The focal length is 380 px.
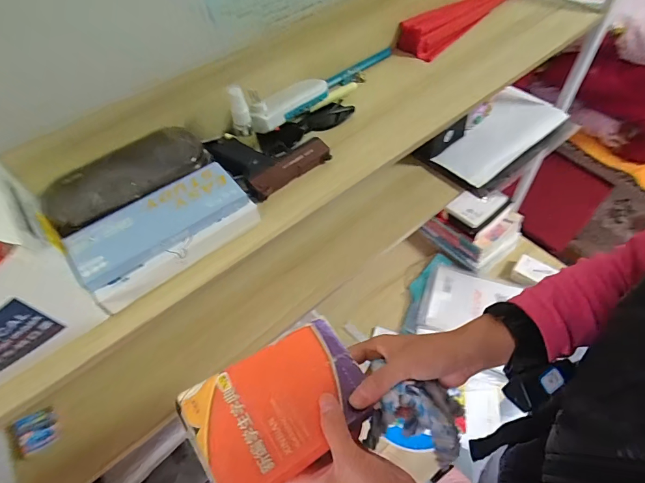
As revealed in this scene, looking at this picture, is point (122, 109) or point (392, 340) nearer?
point (392, 340)

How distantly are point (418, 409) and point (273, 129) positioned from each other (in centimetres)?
36.2

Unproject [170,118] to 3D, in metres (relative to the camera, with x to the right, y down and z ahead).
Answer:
(-0.186, -0.151, 0.474)

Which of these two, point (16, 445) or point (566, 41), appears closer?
point (16, 445)

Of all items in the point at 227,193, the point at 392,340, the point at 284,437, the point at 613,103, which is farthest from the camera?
the point at 613,103

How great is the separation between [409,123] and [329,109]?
0.379 feet

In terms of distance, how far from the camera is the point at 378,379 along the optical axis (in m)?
0.341

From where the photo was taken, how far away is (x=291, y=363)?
0.344 meters

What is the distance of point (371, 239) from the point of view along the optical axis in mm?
706

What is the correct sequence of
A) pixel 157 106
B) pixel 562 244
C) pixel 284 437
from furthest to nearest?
pixel 562 244, pixel 157 106, pixel 284 437

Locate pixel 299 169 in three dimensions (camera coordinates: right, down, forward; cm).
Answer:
(-2.8, -8.8, 46.4)

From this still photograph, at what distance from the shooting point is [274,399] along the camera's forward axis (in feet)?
1.059

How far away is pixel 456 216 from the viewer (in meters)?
1.043

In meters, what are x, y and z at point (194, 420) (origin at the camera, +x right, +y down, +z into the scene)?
(-0.101, 0.142, 0.303)

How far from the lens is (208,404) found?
0.312 meters

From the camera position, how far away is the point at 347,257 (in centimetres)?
69.6

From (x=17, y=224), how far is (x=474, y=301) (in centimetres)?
93.9

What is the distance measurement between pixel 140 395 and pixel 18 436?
0.146 metres

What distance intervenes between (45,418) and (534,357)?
62.0 centimetres

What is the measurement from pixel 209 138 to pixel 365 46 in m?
0.331

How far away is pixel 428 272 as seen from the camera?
41.79 inches

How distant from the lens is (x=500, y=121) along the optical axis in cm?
78.9
